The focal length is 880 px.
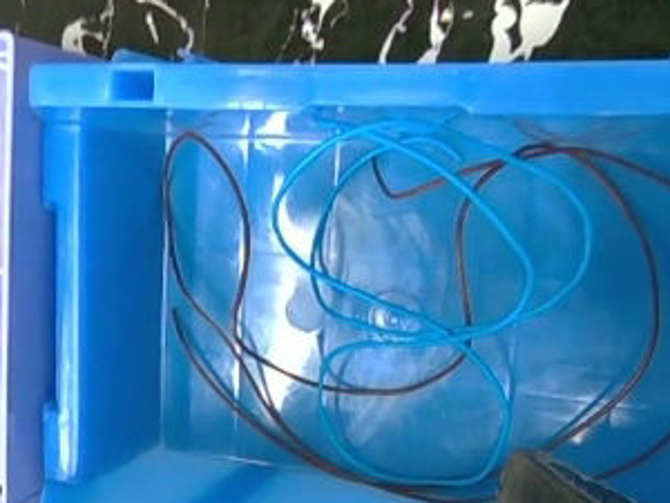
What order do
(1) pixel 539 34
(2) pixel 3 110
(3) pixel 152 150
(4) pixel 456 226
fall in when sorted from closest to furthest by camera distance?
(4) pixel 456 226 < (1) pixel 539 34 < (3) pixel 152 150 < (2) pixel 3 110

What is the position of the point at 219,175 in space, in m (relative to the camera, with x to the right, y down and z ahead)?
(-0.044, -0.028, 0.334)

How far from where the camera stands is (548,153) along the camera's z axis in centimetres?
29.3

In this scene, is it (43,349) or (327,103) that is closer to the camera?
(327,103)

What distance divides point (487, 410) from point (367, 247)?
72 millimetres

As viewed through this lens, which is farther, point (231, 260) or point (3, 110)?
point (3, 110)

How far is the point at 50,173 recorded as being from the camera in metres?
0.294

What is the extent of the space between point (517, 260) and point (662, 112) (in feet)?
0.396

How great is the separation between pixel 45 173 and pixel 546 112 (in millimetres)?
174

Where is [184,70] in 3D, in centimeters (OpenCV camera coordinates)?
(-3.7, -4.4, 21.7)

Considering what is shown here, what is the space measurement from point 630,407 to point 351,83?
0.524 ft

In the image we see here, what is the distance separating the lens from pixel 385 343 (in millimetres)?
299

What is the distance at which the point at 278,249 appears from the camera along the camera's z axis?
32.9cm

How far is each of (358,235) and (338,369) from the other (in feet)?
0.164

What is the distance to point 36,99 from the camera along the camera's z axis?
0.757ft

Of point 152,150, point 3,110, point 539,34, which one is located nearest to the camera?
point 539,34

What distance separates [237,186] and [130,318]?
0.064 metres

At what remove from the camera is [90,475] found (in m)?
0.306

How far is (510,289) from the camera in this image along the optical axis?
30.7cm

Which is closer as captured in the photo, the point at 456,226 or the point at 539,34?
the point at 456,226

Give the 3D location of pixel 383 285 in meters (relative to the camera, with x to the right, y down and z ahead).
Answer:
(0.017, 0.013, 0.319)

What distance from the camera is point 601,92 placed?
19.1 centimetres

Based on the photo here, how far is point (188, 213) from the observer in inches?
13.28
